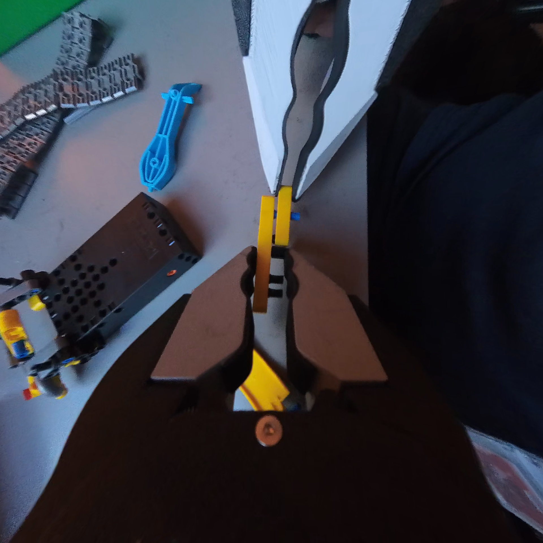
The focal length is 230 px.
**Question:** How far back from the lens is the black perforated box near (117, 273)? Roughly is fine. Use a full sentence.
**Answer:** In this image, the depth of the black perforated box near (117, 273) is roughly 15 centimetres.

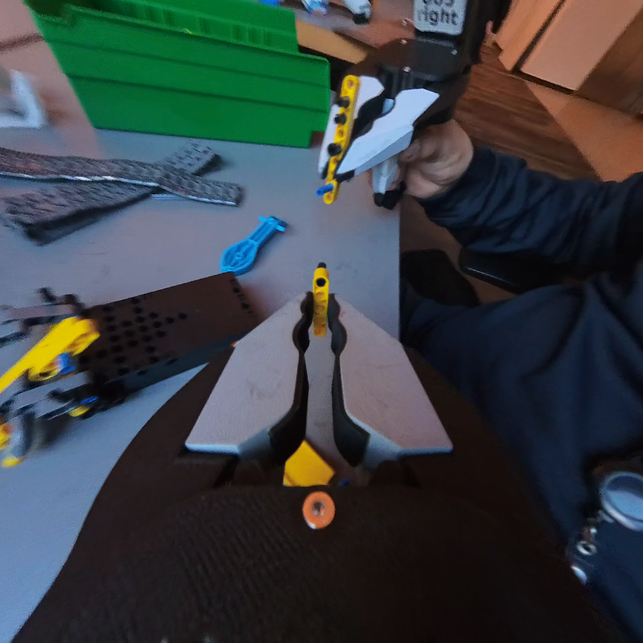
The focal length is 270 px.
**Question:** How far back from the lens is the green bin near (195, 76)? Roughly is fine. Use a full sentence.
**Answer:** In this image, the depth of the green bin near (195, 76) is roughly 30 centimetres.

